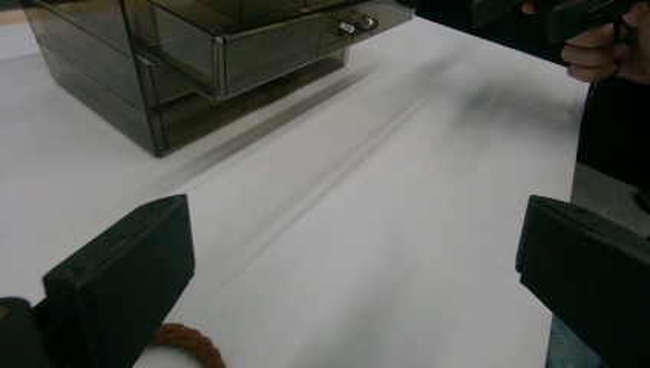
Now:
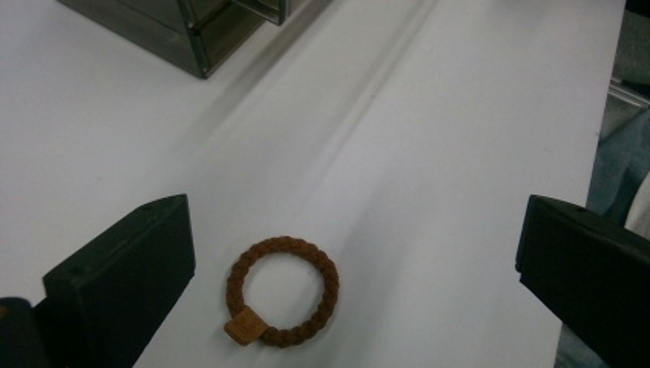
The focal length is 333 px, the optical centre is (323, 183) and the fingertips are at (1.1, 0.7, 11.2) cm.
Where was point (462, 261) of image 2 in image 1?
out of view
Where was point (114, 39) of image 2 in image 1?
[91, 115]
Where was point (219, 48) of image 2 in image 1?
[182, 133]
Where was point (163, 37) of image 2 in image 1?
[128, 115]
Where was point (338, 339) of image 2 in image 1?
out of view
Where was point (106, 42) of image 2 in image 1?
[82, 117]
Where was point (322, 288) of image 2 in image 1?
out of view
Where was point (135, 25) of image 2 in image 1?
[108, 103]
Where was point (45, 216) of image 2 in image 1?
out of view
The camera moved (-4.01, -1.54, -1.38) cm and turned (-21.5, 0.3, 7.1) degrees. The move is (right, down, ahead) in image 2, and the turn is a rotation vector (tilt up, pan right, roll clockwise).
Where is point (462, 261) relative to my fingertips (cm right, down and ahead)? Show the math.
In image 1: out of view, so can't triangulate
Depth by eye ≈ 18.1 cm
Right of the camera = (x - centre x) · depth / focal length = (462 - 323) · 18.1 / 333 = 7.6 cm
Down from the camera = (y - centre y) · depth / focal length = (261 - 183) · 18.1 / 333 = 4.2 cm
Offset = (right, down, depth) - fingertips = (7.6, 4.2, 18.1) - (1.1, 0.7, 11.2) = (6.5, 3.5, 6.9) cm
Between the fingers? no
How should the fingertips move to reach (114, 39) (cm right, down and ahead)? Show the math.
In image 1: (91, 115)
Lens distortion: small
Without the rotation = (91, 115) rotated by (21.5, -0.3, -7.1) degrees = (38, 3)
Shift in x = 38 - 114 = -76 px
Pixels from centre = 38 - 323 = -285 px
Depth = (focal length · move right - pixels from centre · move ahead) / shift = (333 · (-4.01) - (-285) · (-1.38)) / (-76) = (-1335.33 - 393.3) / (-76) = -1728.63 / (-76) = 22.7 cm
Right of the camera ≈ -14.4 cm
Down from the camera ≈ -10.0 cm
Offset = (right, down, depth) - fingertips = (-14.4, -10.0, 22.7) - (1.1, 0.7, 11.2) = (-15.5, -10.7, 11.5) cm
Between the fingers? no
